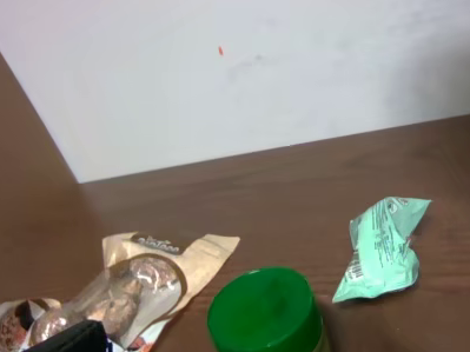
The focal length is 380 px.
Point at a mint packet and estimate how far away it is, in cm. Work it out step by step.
Pixel: (382, 267)
Edges: (353, 246), (415, 256)
Apparent size = √((415 − 353)² + (256 − 246)²) = 63 px
Real size ≈ 4.9 cm
Depth = focal length × real size ÷ apparent size = 380 × 4.9 ÷ 63 = 29.6 cm
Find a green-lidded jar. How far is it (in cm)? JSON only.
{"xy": [267, 330], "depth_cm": 21.3}
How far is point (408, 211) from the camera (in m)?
0.340
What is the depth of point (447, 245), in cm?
35.3
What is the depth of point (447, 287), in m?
0.311
